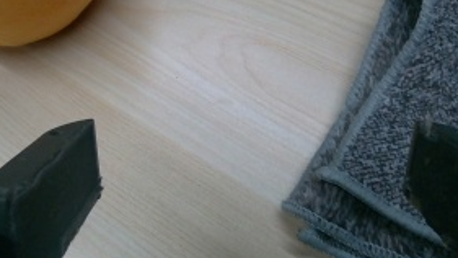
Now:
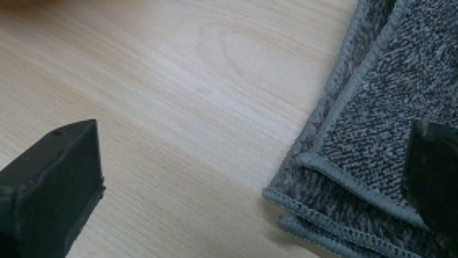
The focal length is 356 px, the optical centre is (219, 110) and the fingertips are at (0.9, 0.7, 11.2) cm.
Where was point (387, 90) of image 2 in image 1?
[408, 105]
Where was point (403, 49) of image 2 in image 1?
[425, 65]
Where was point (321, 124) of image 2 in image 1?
[342, 139]
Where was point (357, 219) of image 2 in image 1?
[377, 235]
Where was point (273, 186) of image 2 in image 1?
[292, 199]
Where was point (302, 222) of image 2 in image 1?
[321, 236]
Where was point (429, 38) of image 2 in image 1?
[452, 54]
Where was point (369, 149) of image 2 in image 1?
[389, 165]
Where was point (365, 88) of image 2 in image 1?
[386, 103]
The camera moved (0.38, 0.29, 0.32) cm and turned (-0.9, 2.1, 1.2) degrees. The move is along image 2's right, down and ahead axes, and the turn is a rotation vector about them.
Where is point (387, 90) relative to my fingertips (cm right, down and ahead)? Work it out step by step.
Match in image 1: (408, 105)
Lens distortion: small
Without the rotation = (408, 105) rotated by (0.9, -2.1, -1.2) degrees = (391, 96)
Parallax in y = 96 - 90 = 6 px, too small to triangulate
Depth ≈ 15.9 cm
Right of the camera = (x - centre x) · depth / focal length = (387 - 219) · 15.9 / 356 = 7.5 cm
Down from the camera = (y - centre y) · depth / focal length = (90 - 110) · 15.9 / 356 = -0.9 cm
From the fingertips = (right, down, depth) - fingertips = (7.5, -0.9, 15.9) - (0.9, 0.7, 11.2) = (6.6, -1.6, 4.7) cm
Between the fingers? no
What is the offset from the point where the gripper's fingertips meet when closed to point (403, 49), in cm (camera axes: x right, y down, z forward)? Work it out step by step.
Match in image 1: (425, 65)
Lens distortion: small
Without the rotation = (425, 65) rotated by (0.9, -2.1, -1.2) degrees = (407, 56)
Parallax in y = 56 - 49 = 7 px, too small to triangulate
Depth ≈ 15.8 cm
Right of the camera = (x - centre x) · depth / focal length = (403 - 219) · 15.8 / 356 = 8.2 cm
Down from the camera = (y - centre y) · depth / focal length = (49 - 110) · 15.8 / 356 = -2.7 cm
From the fingertips = (right, down, depth) - fingertips = (8.2, -2.7, 15.8) - (0.9, 0.7, 11.2) = (7.3, -3.4, 4.6) cm
Between the fingers? no
